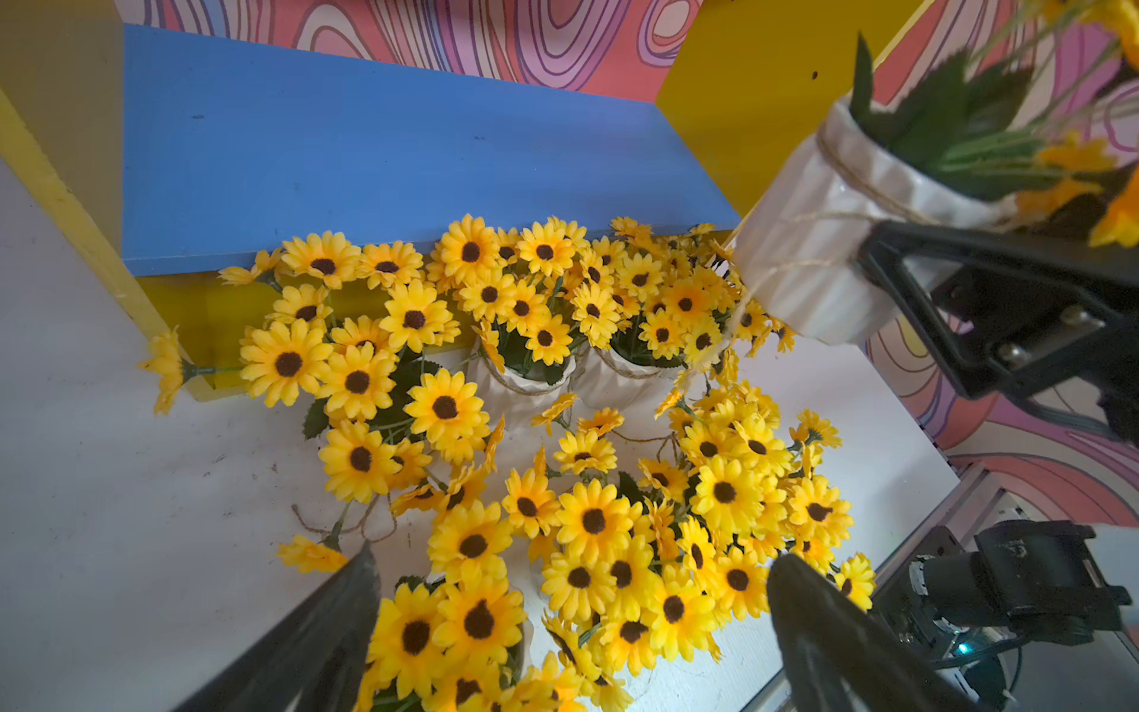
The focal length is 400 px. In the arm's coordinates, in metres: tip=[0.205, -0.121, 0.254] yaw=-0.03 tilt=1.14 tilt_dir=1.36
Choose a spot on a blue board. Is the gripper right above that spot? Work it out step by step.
Blue board: at (274, 144)
Going straight down, the gripper lands at: (492, 612)
Offset right in the image ≈ -0.170 m
Offset up in the image ≈ 0.241 m
Image right, in the arm's axes = (cos(yaw), sin(yaw)) = (cos(-0.03), sin(-0.03)) = (1.000, -0.030)
Image up, in the arm's axes = (-sin(yaw), cos(yaw)) = (0.030, 1.000)
Move = offset right × image right + offset up × image up = -0.170 × (1.000, -0.030) + 0.241 × (0.030, 1.000) = (-0.163, 0.246) m
New position = tip + move = (0.205, -0.121) + (-0.163, 0.246) = (0.042, 0.125) m
Length of the move = √((-0.163)² + 0.246²) = 0.295 m
Lined up (within 0.02 m)? 0.295 ≥ 0.02, so no
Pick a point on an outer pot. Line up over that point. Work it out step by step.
Outer pot: at (840, 186)
Going straight down, the gripper lands at: (492, 612)
Offset right in the image ≈ 0.095 m
Offset up in the image ≈ 0.128 m
Image right, in the arm's axes = (cos(yaw), sin(yaw)) = (cos(-0.03), sin(-0.03)) = (1.000, -0.030)
Image up, in the arm's axes = (-sin(yaw), cos(yaw)) = (0.030, 1.000)
Move = offset right × image right + offset up × image up = 0.095 × (1.000, -0.030) + 0.128 × (0.030, 1.000) = (0.099, 0.125) m
New position = tip + move = (0.205, -0.121) + (0.099, 0.125) = (0.304, 0.004) m
Length of the move = √(0.099² + 0.125²) = 0.159 m
Lined up already (within 0.02 m)? 0.159 ≥ 0.02, so no
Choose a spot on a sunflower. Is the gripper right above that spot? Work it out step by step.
Sunflower: at (326, 258)
Going straight down, the gripper lands at: (492, 612)
Offset right in the image ≈ -0.105 m
Offset up in the image ≈ 0.140 m
Image right, in the arm's axes = (cos(yaw), sin(yaw)) = (cos(-0.03), sin(-0.03)) = (1.000, -0.030)
Image up, in the arm's axes = (-sin(yaw), cos(yaw)) = (0.030, 1.000)
Move = offset right × image right + offset up × image up = -0.105 × (1.000, -0.030) + 0.140 × (0.030, 1.000) = (-0.101, 0.143) m
New position = tip + move = (0.205, -0.121) + (-0.101, 0.143) = (0.104, 0.022) m
Length of the move = √((-0.101)² + 0.143²) = 0.175 m
Lined up (within 0.02 m)? 0.175 ≥ 0.02, so no
